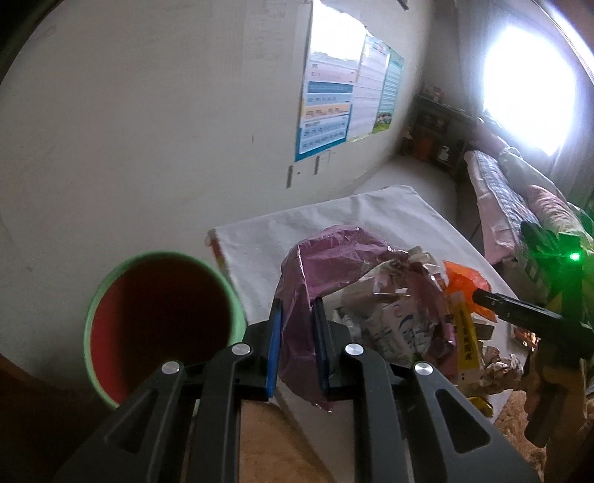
Work out how far pixel <443, 343> is from the camera's viewpoint. (in cm)
Around 18.3 cm

Distance of pixel <290, 83> from the lens (cm)?
Around 49.9 cm

Guess how far pixel <485, 193> is from the lens. (in cm)
Around 78.3 cm

Pixel <205, 75> vs pixel <349, 149>: is the first one nearer the camera? Yes or no?
Yes

What distance separates pixel <412, 80> from the camera (cm)?
Around 133.4 cm

